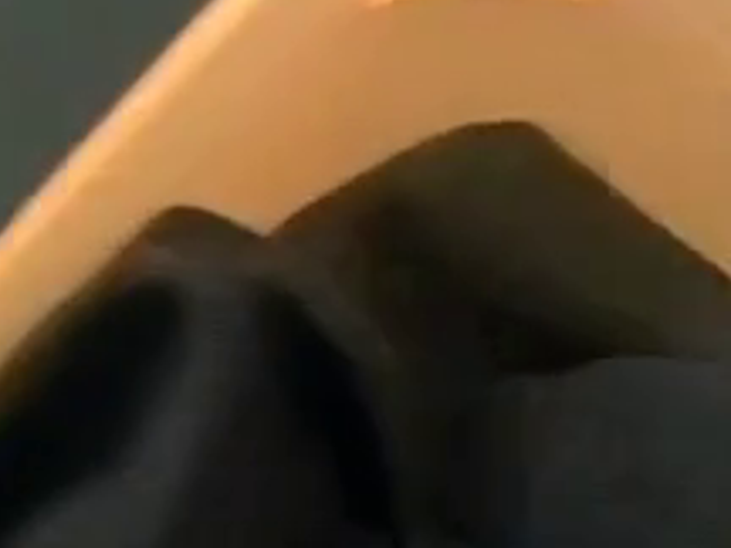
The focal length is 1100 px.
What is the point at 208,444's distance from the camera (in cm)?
10.3

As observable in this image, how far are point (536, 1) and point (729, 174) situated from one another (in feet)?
0.115

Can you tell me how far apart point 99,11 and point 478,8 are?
51 mm

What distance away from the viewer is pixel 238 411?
0.340 feet

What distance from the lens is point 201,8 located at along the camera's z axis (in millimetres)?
149

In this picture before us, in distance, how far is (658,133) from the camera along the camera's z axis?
153 millimetres

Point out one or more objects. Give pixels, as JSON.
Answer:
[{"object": "black towel", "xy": [336, 488]}]

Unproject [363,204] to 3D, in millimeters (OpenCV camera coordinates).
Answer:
(0, -8, 140)

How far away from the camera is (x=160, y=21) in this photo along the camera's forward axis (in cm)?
14.9

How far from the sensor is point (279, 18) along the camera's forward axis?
14.8 centimetres

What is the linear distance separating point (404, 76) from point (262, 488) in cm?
6.8

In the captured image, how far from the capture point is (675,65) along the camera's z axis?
15.2 centimetres

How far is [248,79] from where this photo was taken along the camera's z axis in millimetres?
147

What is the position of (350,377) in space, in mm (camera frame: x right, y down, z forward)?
(-2, 10, 105)

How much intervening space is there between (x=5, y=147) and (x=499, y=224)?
0.220ft
